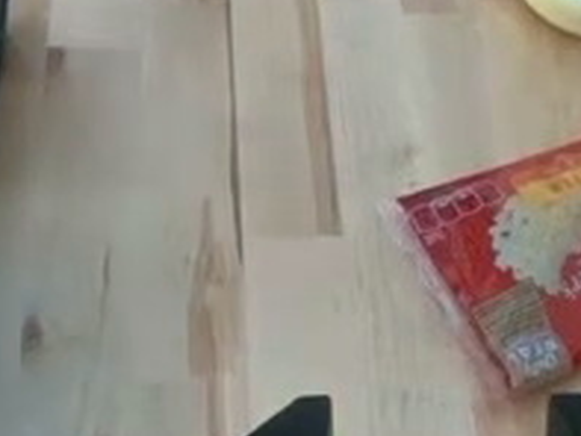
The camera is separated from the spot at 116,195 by 421 mm.
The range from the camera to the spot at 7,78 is 455 mm.
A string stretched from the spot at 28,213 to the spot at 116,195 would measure 37 mm.
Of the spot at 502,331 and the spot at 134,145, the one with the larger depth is the spot at 134,145.
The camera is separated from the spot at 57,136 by 438 mm.
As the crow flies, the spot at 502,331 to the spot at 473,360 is 20 mm.
